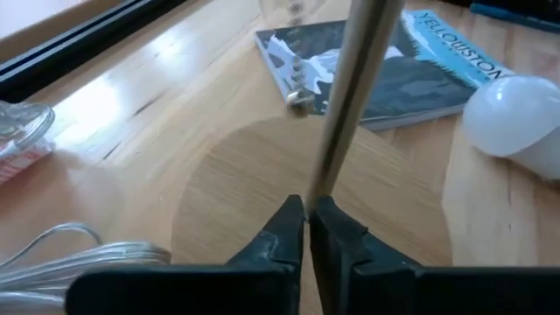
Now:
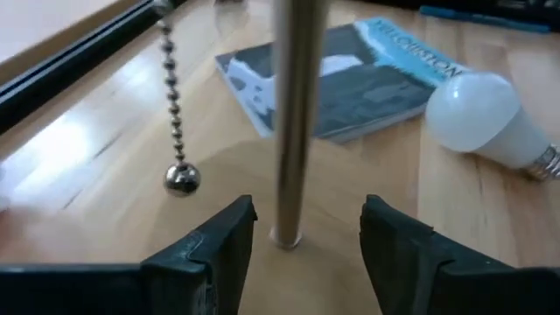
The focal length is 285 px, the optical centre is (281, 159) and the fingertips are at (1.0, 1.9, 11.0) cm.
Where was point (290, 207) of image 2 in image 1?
[325, 190]
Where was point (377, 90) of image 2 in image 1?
[415, 84]
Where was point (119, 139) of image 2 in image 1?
[158, 100]
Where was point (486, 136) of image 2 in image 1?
[522, 144]
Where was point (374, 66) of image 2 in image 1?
[414, 59]
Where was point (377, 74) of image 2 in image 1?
[417, 68]
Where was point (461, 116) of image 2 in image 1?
[501, 120]
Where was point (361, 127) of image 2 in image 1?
[395, 118]
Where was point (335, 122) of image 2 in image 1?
[369, 110]
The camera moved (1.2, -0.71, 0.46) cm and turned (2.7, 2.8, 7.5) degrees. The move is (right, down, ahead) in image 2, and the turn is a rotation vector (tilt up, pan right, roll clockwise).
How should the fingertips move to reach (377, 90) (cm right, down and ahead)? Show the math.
Same point in image 1: (415, 84)
Lens distortion: small, but the shift is too small to rely on once the turn is undone
Depth ≈ 26.0 cm
Right of the camera = (x − centre x) × depth / focal length = (377 − 281) × 26.0 / 285 = 8.8 cm
Down from the camera = (y − centre y) × depth / focal length = (90 − 159) × 26.0 / 285 = -6.3 cm
Offset = (right, down, depth) − fingertips = (8.8, -6.3, 26.0) − (1.0, 1.9, 11.0) = (7.8, -8.2, 15.0) cm
Between the fingers? no
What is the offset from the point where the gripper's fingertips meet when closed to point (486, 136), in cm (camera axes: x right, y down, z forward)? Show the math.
Same point in image 1: (522, 144)
Lens distortion: small
Corrected for the turn = (522, 144) rotated by (-2.7, -2.8, -7.5) degrees = (495, 129)
Shift in x = 495 − 486 = 9 px, too small to triangulate
Depth ≈ 19.2 cm
Right of the camera ≈ 14.0 cm
Down from the camera ≈ -1.6 cm
Offset = (right, down, depth) − fingertips = (14.0, -1.6, 19.2) − (1.0, 1.9, 11.0) = (13.0, -3.5, 8.2) cm
Between the fingers? no
